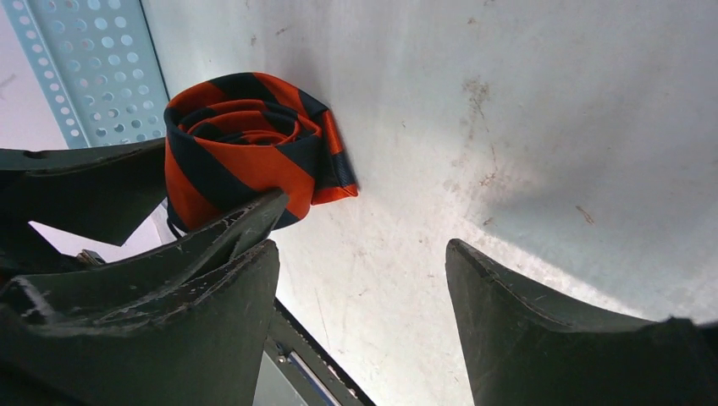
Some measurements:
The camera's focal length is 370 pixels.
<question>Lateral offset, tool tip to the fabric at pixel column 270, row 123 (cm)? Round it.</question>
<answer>About 5 cm left, I think.</answer>
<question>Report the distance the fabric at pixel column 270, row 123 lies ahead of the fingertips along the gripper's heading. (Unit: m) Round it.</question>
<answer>0.07 m from the fingertips.</answer>
